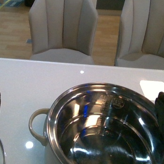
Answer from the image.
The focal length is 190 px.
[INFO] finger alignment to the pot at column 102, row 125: right: 96mm, then down: 301mm
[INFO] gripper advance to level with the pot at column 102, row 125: 233mm
